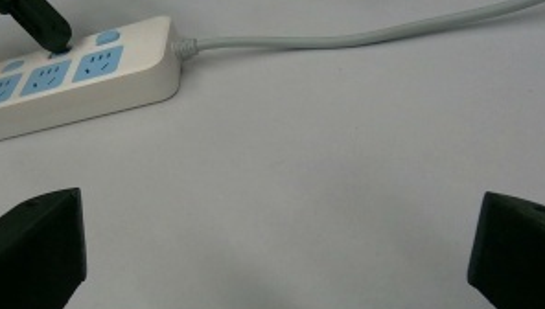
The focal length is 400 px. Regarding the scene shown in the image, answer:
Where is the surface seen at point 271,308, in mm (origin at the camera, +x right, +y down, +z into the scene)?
(-1, 65, 168)

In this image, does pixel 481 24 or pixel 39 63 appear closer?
pixel 481 24

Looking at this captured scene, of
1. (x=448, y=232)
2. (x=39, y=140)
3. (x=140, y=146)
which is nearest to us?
(x=448, y=232)

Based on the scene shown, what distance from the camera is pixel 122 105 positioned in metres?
0.272

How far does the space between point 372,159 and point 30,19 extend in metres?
0.256

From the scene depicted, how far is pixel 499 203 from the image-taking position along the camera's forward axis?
0.086 m

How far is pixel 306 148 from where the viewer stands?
22.1 cm

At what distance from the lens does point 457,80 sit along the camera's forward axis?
0.230m

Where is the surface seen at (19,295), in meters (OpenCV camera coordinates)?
(-0.045, 0.025, 0.066)

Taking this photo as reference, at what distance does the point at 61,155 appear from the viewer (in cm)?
26.2

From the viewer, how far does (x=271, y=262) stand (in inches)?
7.13

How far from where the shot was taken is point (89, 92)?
0.262m

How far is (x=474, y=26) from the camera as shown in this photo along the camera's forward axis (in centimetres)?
25.5

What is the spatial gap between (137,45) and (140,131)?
63 mm

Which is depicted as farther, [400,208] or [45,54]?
[45,54]

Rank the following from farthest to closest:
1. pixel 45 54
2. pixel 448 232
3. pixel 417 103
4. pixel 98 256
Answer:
pixel 45 54 > pixel 417 103 > pixel 98 256 > pixel 448 232

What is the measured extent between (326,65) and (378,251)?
132 mm

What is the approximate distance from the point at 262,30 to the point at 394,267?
0.204 metres

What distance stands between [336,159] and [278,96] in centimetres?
6.3

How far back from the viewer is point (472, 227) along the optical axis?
17.4cm

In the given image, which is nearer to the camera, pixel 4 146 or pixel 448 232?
pixel 448 232

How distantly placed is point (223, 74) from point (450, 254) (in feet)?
0.597

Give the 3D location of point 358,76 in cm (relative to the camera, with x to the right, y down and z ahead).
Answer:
(5.1, -4.7, 24.9)
